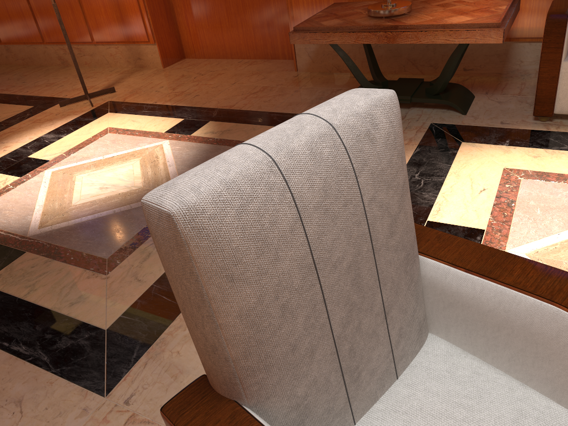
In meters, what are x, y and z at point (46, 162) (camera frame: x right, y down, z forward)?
(-1.61, -0.21, 3.34)

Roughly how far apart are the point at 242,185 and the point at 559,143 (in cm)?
241

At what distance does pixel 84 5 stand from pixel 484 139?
4191 mm

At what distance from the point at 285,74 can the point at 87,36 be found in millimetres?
2374

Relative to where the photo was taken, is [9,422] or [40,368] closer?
[9,422]

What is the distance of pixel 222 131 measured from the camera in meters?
3.38

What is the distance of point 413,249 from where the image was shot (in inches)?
42.2

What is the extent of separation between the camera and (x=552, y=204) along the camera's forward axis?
2161mm

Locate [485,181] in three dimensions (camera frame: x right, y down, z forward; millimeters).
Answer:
(981, -60, 2398)

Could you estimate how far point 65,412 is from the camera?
158 centimetres

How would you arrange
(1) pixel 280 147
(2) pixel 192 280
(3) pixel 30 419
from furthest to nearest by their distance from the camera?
(3) pixel 30 419, (1) pixel 280 147, (2) pixel 192 280

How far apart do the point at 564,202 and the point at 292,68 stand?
2778 mm

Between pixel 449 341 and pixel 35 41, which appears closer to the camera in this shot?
pixel 449 341

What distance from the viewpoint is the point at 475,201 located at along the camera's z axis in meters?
2.26

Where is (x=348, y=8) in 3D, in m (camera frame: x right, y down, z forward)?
(0.44, -1.26, 3.36)

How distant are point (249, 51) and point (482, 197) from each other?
3.15 m

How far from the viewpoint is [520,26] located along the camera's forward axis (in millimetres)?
3277

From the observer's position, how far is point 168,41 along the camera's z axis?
5008mm

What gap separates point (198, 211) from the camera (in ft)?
2.33

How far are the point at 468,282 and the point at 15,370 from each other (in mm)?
1600

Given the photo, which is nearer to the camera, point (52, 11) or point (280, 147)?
point (280, 147)

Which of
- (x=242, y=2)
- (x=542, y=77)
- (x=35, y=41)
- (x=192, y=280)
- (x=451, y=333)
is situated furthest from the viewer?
(x=35, y=41)

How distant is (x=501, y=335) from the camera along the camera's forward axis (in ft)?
3.39
